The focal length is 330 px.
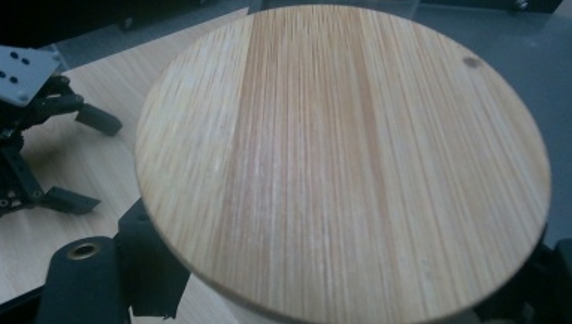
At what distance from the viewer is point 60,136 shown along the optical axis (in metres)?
0.325

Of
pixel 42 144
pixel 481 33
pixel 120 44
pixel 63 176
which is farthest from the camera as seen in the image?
pixel 120 44

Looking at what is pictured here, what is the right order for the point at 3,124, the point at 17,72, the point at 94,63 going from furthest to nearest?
the point at 94,63
the point at 3,124
the point at 17,72

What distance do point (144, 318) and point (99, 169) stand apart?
0.490 feet

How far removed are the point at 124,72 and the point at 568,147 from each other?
429 mm

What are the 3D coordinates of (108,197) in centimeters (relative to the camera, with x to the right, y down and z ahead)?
(-15.6, 3.2, 28.4)

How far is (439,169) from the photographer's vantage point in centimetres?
6.4

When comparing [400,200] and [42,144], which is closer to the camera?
[400,200]

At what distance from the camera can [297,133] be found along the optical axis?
6.8 cm

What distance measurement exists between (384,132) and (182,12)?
5.737 feet

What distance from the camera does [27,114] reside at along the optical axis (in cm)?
25.1

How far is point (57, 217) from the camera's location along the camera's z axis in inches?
10.60

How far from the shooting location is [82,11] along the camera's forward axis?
4.275 feet

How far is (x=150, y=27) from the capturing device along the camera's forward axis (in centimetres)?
145.8

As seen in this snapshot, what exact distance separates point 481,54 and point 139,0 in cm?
157.2

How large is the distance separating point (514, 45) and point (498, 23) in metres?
0.034

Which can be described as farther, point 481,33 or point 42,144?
point 42,144

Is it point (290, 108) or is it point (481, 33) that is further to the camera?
point (481, 33)

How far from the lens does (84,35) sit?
1374 mm

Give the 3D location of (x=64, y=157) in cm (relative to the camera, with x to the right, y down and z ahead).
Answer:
(-21.2, -0.4, 30.9)

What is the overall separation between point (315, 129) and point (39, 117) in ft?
0.978

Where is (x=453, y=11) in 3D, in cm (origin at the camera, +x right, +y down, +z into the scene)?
(15.0, -13.6, 29.0)

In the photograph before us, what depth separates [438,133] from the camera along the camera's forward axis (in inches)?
2.73
